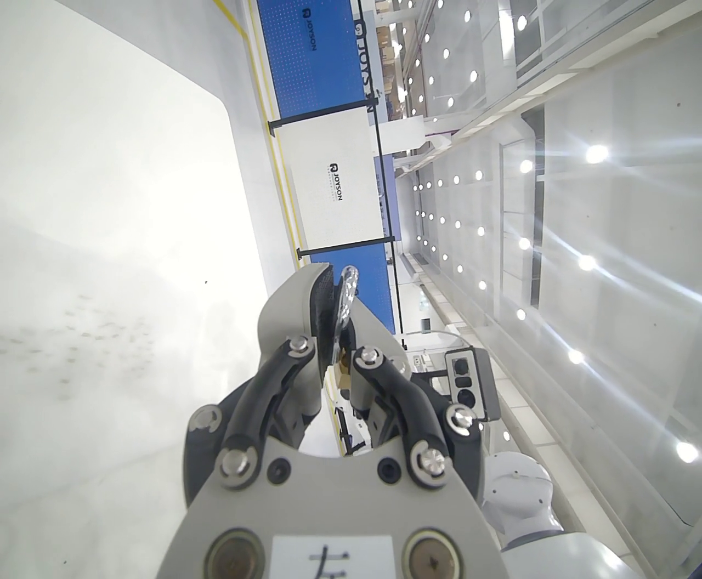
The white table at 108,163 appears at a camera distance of 0.27m.
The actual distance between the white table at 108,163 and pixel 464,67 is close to 12.32m.
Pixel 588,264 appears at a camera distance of 6.50m.
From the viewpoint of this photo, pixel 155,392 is 0.30m away.
